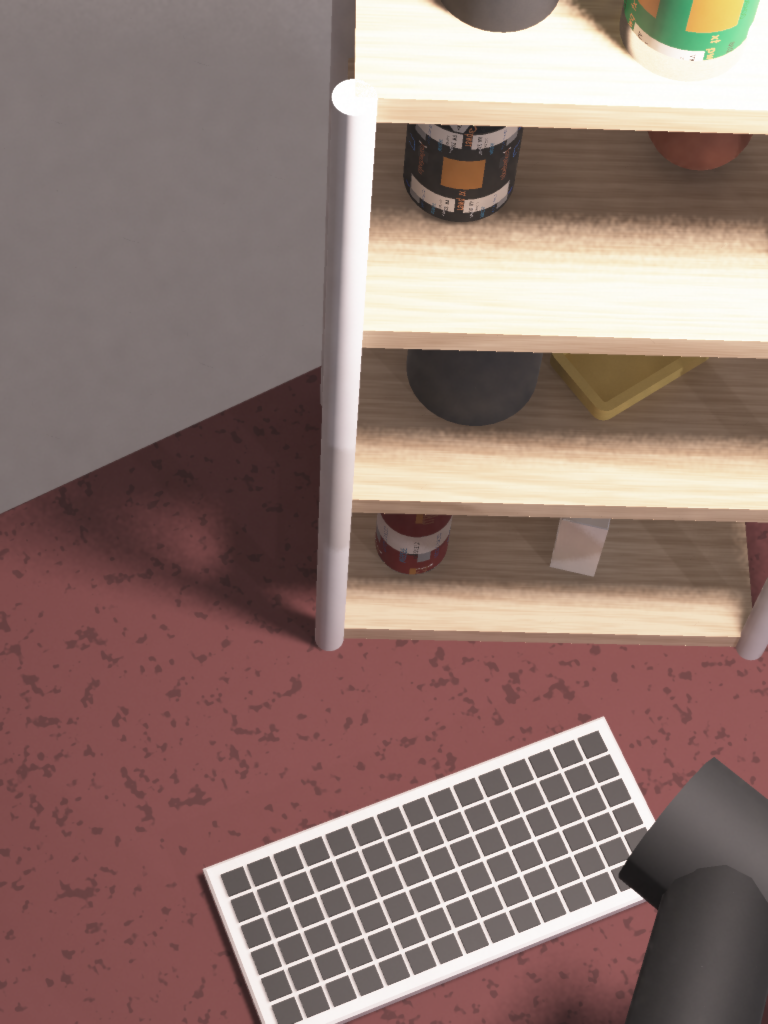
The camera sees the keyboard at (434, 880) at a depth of 1.39 meters.
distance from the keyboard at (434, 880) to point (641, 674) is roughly 0.22 meters
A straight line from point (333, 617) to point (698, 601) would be 0.27 meters long.
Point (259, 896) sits 1.38 meters from the camera.
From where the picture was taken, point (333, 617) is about 1.43 meters away.
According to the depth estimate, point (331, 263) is 1.05 meters from the camera.
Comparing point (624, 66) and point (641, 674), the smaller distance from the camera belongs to point (624, 66).
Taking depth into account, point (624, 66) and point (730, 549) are 0.62 meters apart.
